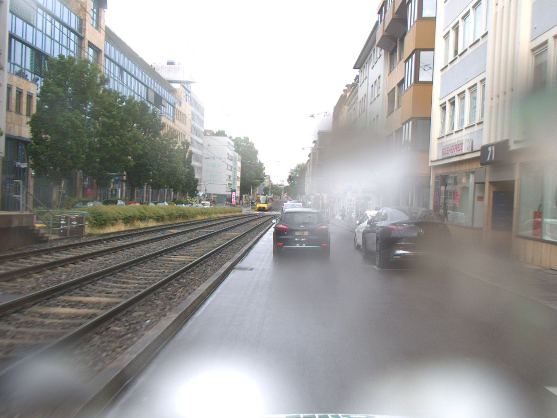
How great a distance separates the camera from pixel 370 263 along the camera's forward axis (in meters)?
15.9

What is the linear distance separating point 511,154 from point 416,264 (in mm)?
4563

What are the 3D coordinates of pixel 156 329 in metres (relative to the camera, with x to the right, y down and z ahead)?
(-1.39, 1.31, 6.49)

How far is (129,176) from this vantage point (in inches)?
2357

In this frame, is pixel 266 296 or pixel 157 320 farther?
pixel 266 296

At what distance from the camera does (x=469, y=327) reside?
24.3ft

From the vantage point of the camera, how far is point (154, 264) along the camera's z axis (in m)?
14.7

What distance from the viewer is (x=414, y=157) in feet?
87.2

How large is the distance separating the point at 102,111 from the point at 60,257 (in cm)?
3394

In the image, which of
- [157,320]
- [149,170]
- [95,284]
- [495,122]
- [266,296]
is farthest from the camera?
[149,170]

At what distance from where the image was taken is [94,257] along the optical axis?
15666 millimetres

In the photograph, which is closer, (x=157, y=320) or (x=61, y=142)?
(x=157, y=320)

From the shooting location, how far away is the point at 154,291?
10.2 m

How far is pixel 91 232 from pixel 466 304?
57.6 ft

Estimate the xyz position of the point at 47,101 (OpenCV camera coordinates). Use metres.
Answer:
(-15.67, -6.94, 38.81)

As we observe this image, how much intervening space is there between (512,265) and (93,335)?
37.3 ft

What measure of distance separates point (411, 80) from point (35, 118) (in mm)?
25835

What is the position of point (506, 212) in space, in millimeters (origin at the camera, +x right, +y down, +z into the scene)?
(7567, 112, 18389)

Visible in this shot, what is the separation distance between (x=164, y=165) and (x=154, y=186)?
2.69 metres

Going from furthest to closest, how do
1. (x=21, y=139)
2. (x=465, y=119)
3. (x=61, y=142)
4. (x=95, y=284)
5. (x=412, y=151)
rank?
1. (x=21, y=139)
2. (x=61, y=142)
3. (x=412, y=151)
4. (x=465, y=119)
5. (x=95, y=284)

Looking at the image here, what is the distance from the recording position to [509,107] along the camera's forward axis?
16731 mm

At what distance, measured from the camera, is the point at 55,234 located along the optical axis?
2247 cm

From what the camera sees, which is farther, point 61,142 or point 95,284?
point 61,142
